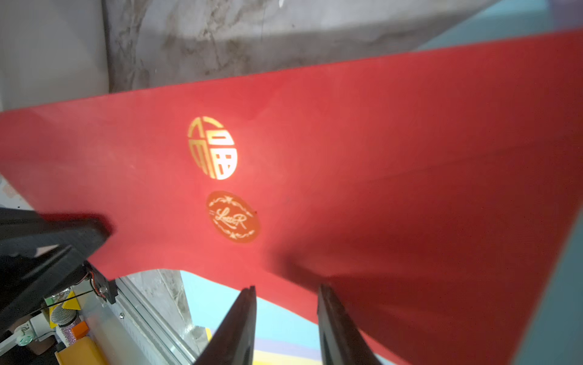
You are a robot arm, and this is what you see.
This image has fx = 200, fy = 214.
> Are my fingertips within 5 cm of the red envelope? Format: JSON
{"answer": false}
